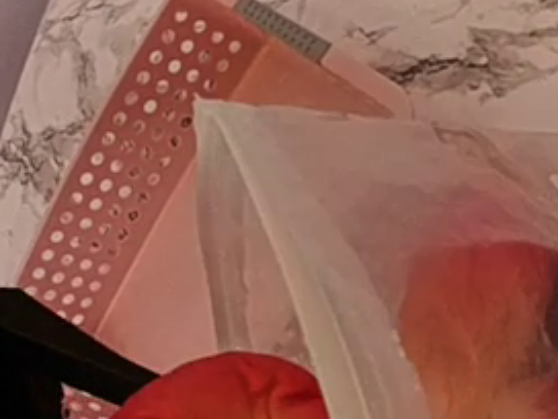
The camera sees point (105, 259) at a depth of 49.7 centimetres.
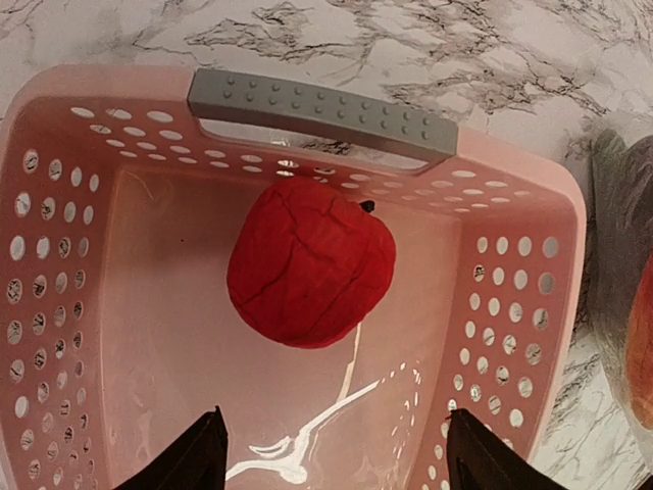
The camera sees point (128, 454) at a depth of 15.3 centimetres.
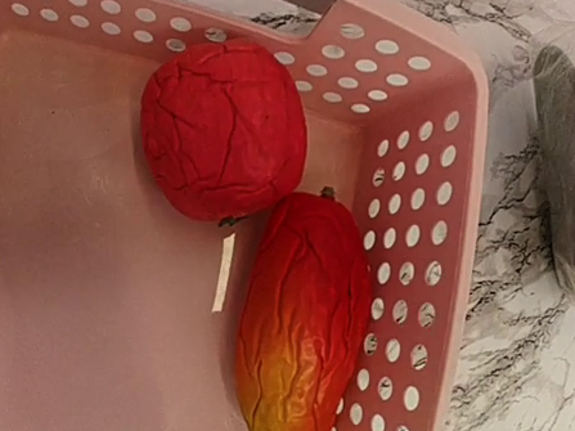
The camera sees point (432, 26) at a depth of 14.3 centimetres.
